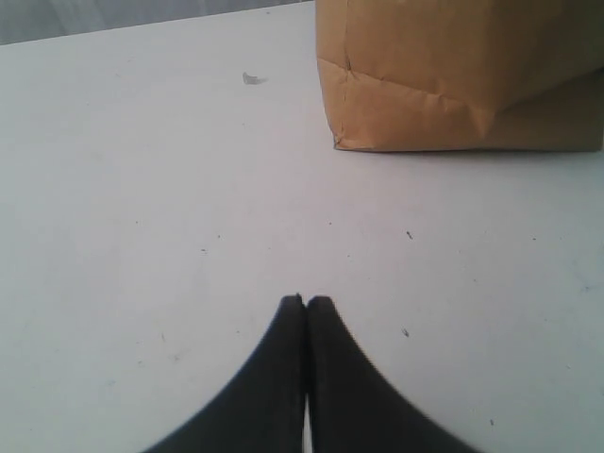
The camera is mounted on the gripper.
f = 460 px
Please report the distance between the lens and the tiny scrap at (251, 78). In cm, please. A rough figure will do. ~48cm
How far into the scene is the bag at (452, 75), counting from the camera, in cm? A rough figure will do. ~28cm
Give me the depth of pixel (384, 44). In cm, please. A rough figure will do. ~28cm
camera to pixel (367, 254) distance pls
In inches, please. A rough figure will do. ~11in
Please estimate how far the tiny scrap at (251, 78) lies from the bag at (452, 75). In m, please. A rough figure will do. ~0.25m
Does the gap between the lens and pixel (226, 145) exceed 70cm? no
